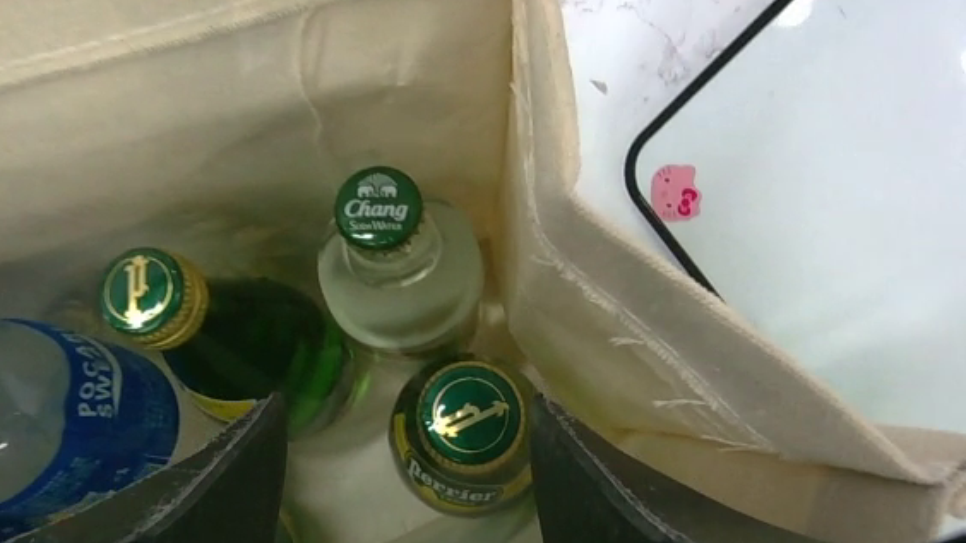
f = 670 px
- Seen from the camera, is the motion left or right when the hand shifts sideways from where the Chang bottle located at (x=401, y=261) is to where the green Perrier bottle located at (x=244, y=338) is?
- left
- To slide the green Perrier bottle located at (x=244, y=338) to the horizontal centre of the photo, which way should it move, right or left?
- right
